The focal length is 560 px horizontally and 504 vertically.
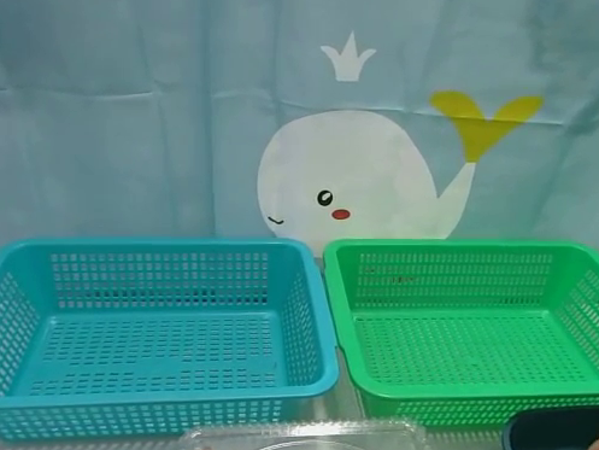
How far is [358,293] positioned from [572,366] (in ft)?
0.881

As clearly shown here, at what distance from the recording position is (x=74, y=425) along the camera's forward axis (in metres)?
0.511

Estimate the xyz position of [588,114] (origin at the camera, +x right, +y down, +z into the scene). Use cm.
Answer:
(31.7, -13.4, 62.3)

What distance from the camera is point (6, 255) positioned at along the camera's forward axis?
1.972ft

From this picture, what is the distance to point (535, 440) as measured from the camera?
63.2 cm

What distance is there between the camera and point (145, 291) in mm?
685

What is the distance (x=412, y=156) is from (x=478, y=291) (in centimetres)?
24.1

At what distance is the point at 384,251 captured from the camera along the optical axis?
0.685 metres

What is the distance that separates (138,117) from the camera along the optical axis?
59.5cm

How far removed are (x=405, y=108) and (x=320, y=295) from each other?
237 mm

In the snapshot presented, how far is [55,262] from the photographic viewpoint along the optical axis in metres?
0.648

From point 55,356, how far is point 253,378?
0.222 m

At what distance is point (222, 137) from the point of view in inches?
23.84

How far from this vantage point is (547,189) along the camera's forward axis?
2.240ft

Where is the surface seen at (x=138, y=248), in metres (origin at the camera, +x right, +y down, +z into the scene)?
(-0.187, 0.031, 0.649)

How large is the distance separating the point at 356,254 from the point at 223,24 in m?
0.318

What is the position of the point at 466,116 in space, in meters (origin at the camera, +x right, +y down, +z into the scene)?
(0.176, -0.127, 0.602)
